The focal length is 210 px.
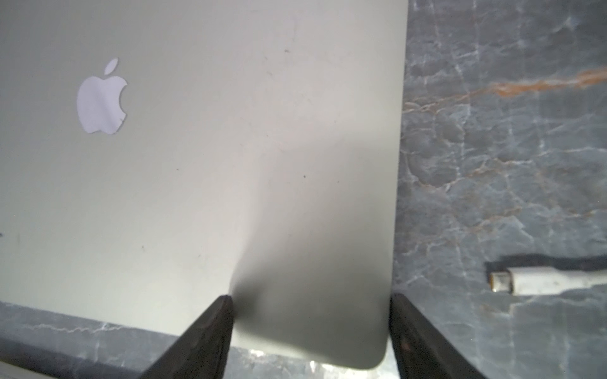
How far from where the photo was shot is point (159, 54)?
115mm

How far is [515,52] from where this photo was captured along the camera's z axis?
10.0 cm

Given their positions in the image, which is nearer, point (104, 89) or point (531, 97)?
point (531, 97)

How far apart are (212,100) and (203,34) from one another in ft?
0.115

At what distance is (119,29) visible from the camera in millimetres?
121

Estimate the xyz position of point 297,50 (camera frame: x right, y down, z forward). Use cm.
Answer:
(-0.4, -6.1, 10.2)

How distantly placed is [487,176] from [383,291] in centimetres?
7.1

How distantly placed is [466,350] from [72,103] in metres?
0.242

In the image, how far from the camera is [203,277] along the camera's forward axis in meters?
0.102

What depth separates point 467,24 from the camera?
10.4cm

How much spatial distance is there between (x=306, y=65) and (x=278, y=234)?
75 mm

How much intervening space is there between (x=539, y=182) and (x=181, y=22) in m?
0.192

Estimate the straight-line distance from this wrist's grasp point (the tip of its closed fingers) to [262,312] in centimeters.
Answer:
1.9

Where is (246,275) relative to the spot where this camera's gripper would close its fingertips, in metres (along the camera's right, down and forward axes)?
(-0.027, -0.012, 0.003)

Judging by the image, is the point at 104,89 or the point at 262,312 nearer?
the point at 262,312

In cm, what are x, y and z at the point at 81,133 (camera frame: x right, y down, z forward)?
(-12.7, -2.8, 12.0)

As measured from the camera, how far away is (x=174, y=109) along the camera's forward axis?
0.363ft

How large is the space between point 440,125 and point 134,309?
0.175m

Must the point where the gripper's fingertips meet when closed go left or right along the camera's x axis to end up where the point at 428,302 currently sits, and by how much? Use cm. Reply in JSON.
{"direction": "right", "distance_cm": 5.9}

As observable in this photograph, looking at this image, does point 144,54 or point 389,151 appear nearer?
point 389,151

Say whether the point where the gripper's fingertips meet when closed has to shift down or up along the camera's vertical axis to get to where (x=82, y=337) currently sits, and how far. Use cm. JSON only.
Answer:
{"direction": "down", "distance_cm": 3.3}

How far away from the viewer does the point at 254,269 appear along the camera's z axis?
3.84 inches

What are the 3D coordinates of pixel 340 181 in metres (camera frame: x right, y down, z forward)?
(0.016, -0.002, 0.094)

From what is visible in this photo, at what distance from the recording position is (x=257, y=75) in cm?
10.4

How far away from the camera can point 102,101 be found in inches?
4.69
